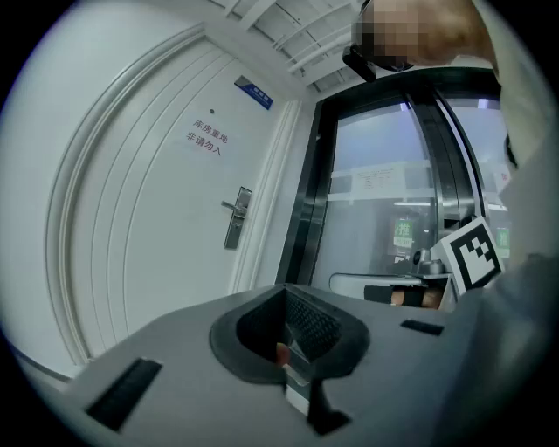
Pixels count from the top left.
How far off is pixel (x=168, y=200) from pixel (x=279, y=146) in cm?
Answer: 69.4
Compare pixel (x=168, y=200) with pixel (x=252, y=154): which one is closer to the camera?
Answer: pixel (x=168, y=200)
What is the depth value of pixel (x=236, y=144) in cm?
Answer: 62.6
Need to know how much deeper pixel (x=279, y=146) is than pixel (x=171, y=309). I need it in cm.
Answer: 33.9
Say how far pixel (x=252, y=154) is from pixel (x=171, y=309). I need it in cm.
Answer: 90.9
